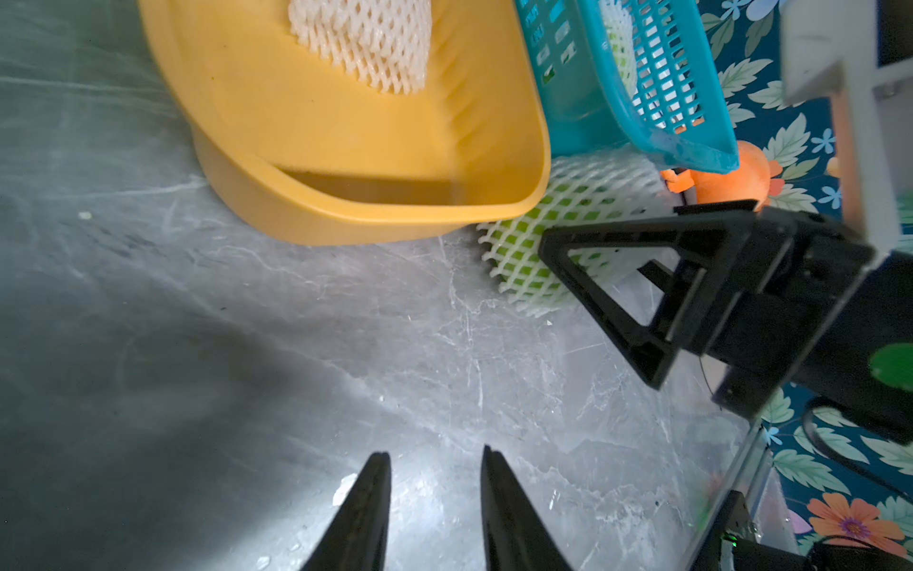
**Is the netted custard apple near [529, 245] left or right of the gripper, and by how much, in inches?**
2.1in to the right

**Which direction along the image's vertical axis must the gripper shift to point at the netted custard apple near [529, 245]?**
up

**How far forward along the gripper's axis does the netted custard apple near [529, 245] sit relative to the gripper's fingertips, in inches?**
4.7in

